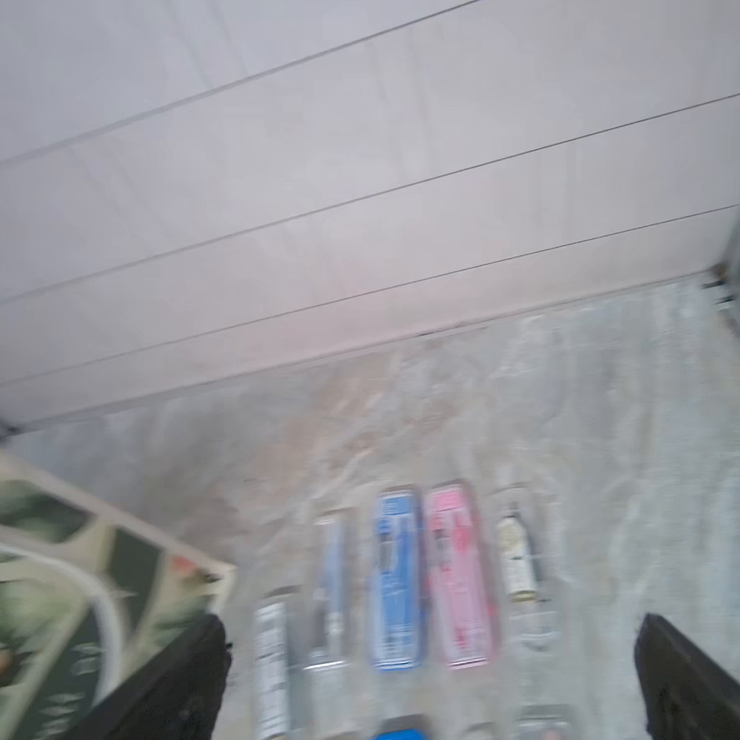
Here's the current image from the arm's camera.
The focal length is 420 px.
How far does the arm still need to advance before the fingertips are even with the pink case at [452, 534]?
approx. 24.6 centimeters

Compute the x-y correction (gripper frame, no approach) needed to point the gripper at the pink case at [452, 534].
2.3 centimeters right, 21.4 centimeters down

